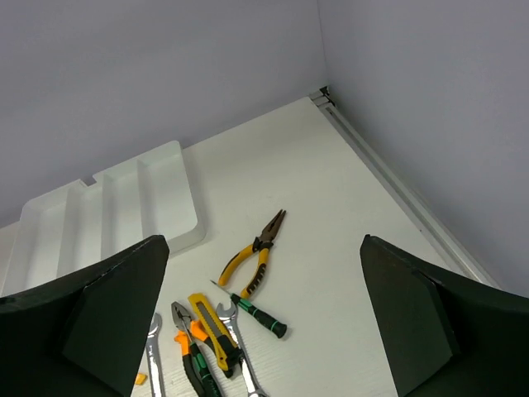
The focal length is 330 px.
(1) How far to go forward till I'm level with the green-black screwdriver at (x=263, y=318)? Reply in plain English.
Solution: Along where the gripper points, the separation between its tips and the green-black screwdriver at (x=263, y=318) is 0.081 m.
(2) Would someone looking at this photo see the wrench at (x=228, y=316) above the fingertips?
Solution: No.
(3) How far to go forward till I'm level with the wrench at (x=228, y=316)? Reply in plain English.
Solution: Along where the gripper points, the separation between its tips and the wrench at (x=228, y=316) is 0.093 m.
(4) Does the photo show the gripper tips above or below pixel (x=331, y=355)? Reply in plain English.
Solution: In the photo, the gripper tips are above pixel (x=331, y=355).
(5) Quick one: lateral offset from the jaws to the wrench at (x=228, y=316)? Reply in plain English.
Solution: The left-right offset of the wrench at (x=228, y=316) with respect to the end effector is 0.048 m to the left.
